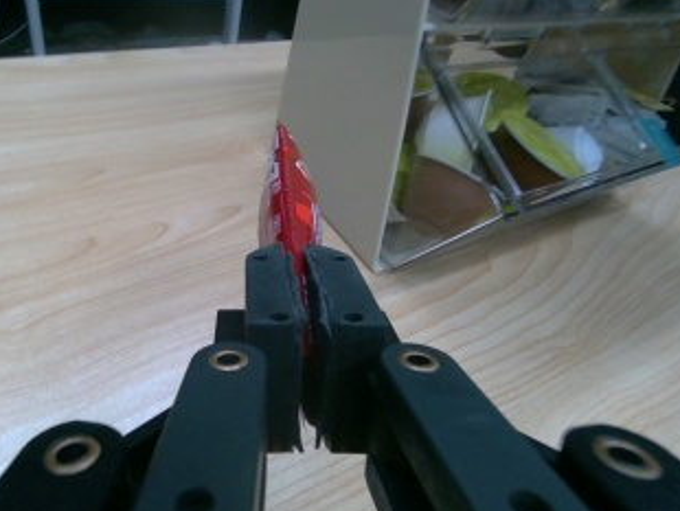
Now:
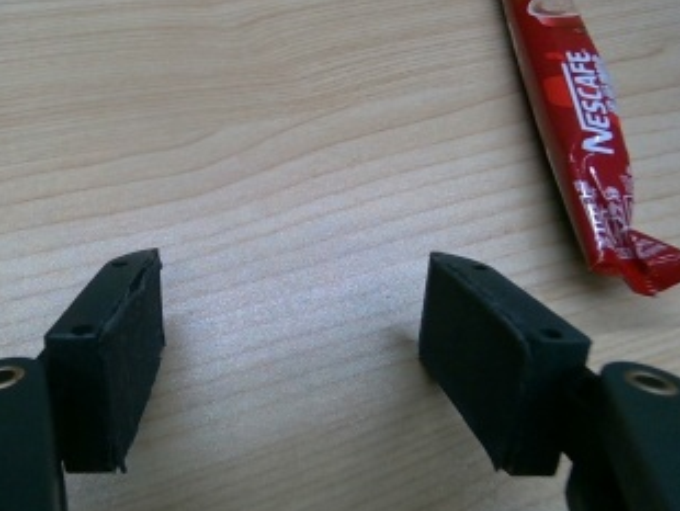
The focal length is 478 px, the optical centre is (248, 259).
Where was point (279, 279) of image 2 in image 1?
out of view
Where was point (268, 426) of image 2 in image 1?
out of view
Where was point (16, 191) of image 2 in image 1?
out of view
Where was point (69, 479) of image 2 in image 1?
on the gripper
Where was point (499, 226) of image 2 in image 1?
hidden
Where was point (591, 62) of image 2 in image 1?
hidden
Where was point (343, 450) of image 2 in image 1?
out of view
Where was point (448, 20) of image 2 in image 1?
[184, 305]
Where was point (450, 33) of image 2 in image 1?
[184, 317]
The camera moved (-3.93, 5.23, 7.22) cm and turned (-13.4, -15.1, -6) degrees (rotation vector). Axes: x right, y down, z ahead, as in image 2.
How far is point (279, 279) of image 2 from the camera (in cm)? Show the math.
Match in image 1: out of view, so can't triangulate
Estimated depth ≈ 11.8 cm
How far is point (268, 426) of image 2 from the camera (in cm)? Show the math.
Match in image 1: out of view, so can't triangulate
Estimated depth ≈ 10.1 cm
